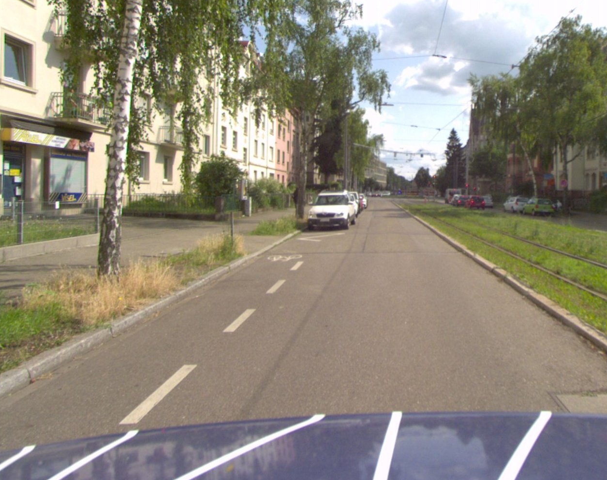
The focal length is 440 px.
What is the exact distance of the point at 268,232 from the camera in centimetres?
1636

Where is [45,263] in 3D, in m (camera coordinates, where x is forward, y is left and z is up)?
(10.24, 4.91, -0.39)

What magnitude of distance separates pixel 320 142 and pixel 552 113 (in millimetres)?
43468

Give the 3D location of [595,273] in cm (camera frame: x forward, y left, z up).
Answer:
(767, -568, -70)

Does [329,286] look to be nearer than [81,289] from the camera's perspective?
No

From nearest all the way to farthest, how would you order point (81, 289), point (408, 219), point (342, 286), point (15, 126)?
point (81, 289), point (342, 286), point (15, 126), point (408, 219)

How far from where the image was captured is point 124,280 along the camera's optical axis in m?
7.13

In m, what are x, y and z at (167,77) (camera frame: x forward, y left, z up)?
(7.29, 2.02, 2.56)

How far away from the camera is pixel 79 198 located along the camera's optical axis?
69.2 feet

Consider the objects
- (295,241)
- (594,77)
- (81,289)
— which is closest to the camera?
(81,289)

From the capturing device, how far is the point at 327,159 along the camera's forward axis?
237ft

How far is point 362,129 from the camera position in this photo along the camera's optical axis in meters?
57.8

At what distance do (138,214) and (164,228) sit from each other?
164 inches

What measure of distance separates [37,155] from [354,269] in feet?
49.0

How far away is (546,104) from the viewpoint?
104 ft

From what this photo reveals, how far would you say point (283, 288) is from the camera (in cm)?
813

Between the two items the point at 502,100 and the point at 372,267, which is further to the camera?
the point at 502,100

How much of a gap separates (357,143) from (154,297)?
50.6 m

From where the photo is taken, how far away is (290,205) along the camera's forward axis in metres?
35.5

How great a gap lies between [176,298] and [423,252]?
6.13 m

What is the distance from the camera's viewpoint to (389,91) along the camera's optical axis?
21114mm

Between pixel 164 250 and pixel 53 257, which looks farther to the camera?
pixel 164 250

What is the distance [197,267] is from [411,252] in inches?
199
